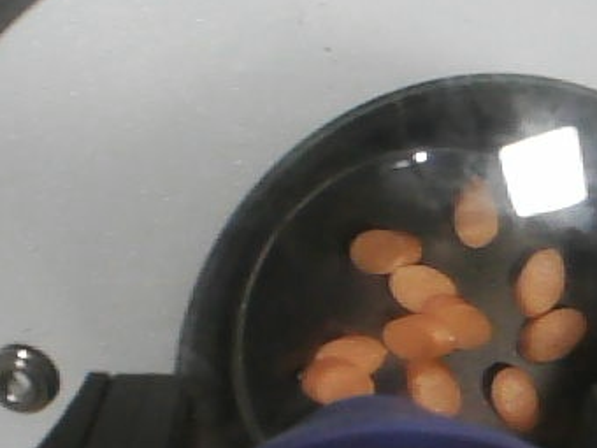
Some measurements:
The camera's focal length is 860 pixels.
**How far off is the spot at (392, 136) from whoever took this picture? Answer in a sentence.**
Relative to the camera, the spot at (392, 136) sits at a depth of 26.5cm.

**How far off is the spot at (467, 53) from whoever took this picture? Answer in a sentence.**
Relative to the camera, the spot at (467, 53) sits at a depth of 31.8cm.

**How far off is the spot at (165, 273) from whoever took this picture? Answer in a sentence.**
Relative to the camera, the spot at (165, 273) sits at a depth of 31.4cm.

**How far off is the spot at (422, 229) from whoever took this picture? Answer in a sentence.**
Relative to the camera, the spot at (422, 229) sits at a depth of 30.8cm.

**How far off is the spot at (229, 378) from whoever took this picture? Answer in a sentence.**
Relative to the camera, the spot at (229, 378) sits at a depth of 26.4cm.

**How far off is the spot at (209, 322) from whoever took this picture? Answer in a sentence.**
Relative to the camera, the spot at (209, 322) sits at a depth of 25.0cm.

